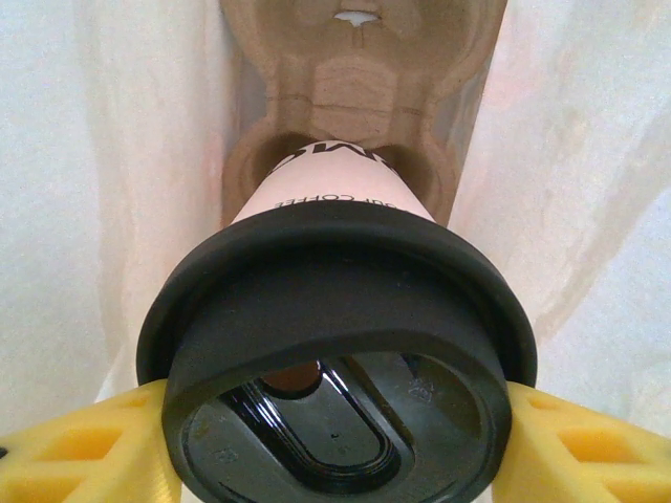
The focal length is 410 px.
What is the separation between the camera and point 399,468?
0.085 meters

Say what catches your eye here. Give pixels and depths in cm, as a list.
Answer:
- round black plastic lid (336, 205): 8.0 cm
- brown pulp carrier (356, 63): 16.7 cm

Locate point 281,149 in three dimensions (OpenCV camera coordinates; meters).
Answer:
(-0.022, -0.047, 0.187)

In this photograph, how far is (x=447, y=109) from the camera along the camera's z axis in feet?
0.606

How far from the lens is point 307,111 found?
0.180m

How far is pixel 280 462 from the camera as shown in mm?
83

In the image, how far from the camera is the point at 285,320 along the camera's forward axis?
0.219ft

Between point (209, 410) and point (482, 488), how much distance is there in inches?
2.31

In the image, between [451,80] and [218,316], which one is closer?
[218,316]

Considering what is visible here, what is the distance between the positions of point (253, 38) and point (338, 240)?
0.125 metres

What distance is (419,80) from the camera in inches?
6.73

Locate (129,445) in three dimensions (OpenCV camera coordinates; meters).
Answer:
(-0.033, 0.032, 0.067)

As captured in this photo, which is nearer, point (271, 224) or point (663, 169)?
point (271, 224)

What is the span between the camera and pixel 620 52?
6.84 inches

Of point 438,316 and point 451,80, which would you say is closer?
point 438,316

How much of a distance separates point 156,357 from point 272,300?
36mm

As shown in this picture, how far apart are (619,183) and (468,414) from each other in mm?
182

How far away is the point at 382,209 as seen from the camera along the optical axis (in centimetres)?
8.0
